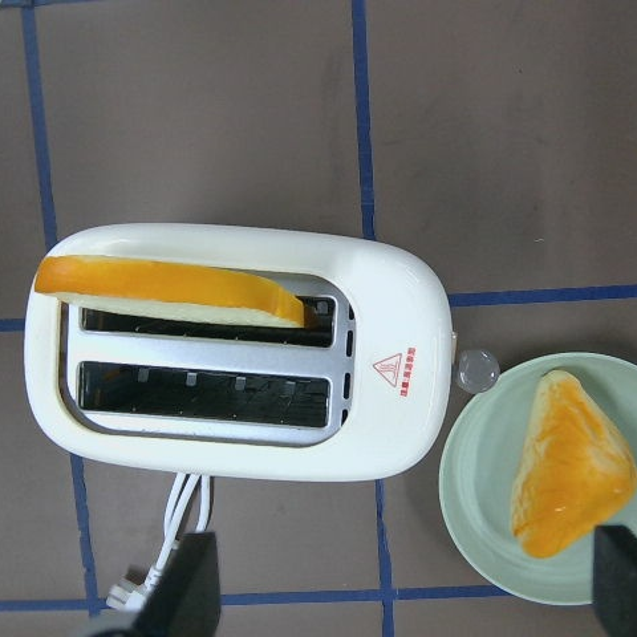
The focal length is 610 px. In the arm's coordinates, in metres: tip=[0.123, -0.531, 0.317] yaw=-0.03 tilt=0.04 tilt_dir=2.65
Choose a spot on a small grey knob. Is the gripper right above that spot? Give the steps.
Small grey knob: pixel (475, 373)
Spot straight below the gripper: (391, 412)
Offset right in the image ≈ 0.045 m
Offset up in the image ≈ 0.016 m
Image right, in the arm's axes = (cos(yaw), sin(yaw)) = (cos(-0.03), sin(-0.03)) = (1.000, -0.030)
Image up, in the arm's axes = (-sin(yaw), cos(yaw)) = (0.030, 1.000)
Move = offset right × image right + offset up × image up = 0.045 × (1.000, -0.030) + 0.016 × (0.030, 1.000) = (0.045, 0.015) m
Goal = tip + move = (0.123, -0.531) + (0.045, 0.015) = (0.168, -0.516) m
Distance to move = √(0.045² + 0.015²) = 0.047 m
Lined up (within 0.02 m)? 0.047 ≥ 0.02, so no
